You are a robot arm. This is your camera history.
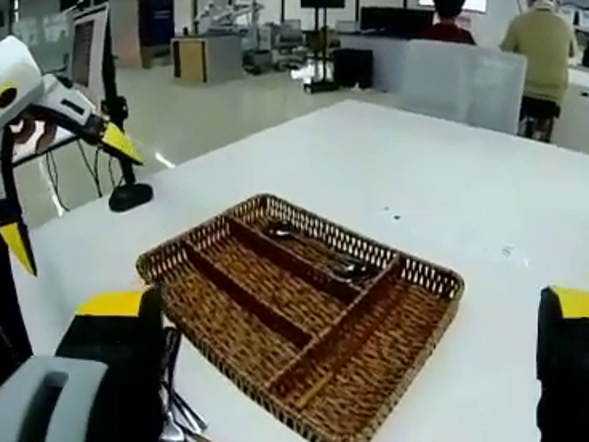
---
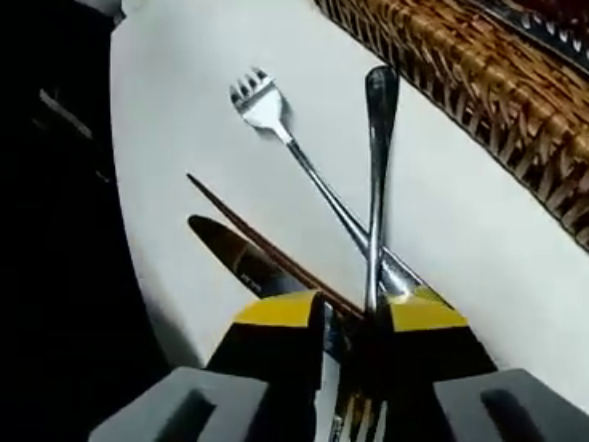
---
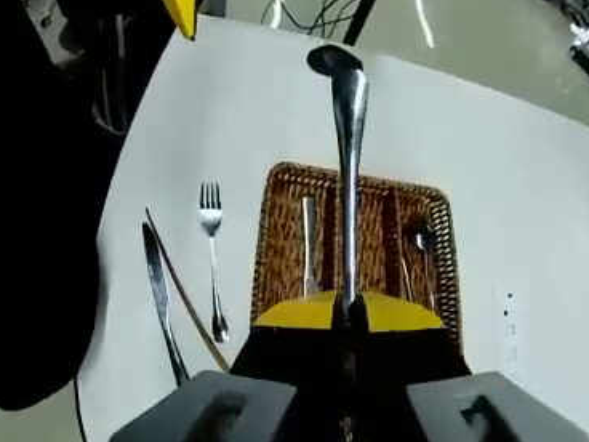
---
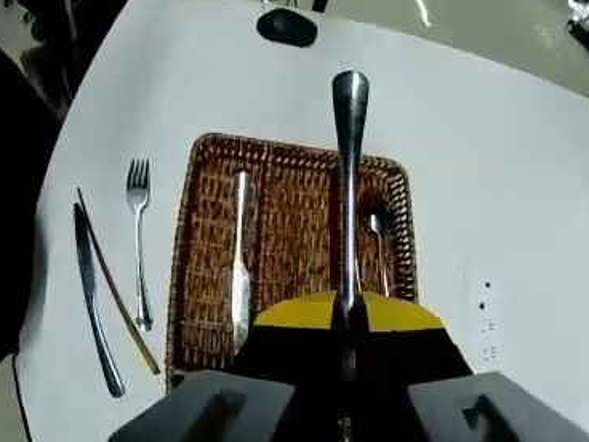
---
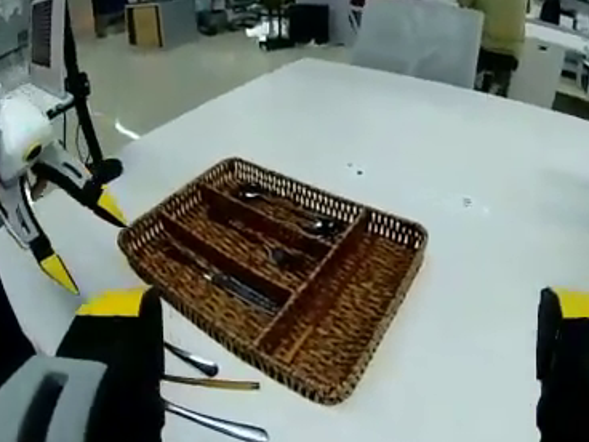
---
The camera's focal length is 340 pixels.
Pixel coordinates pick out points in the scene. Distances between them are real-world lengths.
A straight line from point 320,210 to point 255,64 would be 3.52 meters long.
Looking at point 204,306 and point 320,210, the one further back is point 320,210.
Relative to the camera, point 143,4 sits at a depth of 3.97 meters.
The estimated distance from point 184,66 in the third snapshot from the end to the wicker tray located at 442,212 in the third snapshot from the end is 0.46 meters.
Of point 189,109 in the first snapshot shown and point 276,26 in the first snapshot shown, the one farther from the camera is point 276,26 in the first snapshot shown.
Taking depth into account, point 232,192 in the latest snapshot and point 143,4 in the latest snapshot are 5.11 meters apart.
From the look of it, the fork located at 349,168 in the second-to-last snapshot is 0.15 meters from the camera.
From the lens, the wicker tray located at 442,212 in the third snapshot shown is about 0.45 meters away.
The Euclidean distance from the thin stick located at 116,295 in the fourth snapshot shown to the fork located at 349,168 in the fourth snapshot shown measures 0.32 meters.
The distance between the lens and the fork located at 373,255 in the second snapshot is 0.14 meters.
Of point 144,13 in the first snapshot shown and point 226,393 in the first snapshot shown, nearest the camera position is point 226,393 in the first snapshot shown.
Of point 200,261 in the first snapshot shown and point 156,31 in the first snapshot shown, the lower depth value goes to point 200,261 in the first snapshot shown.
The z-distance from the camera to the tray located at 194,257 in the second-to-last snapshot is 0.36 meters.
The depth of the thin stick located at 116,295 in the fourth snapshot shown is 0.34 meters.
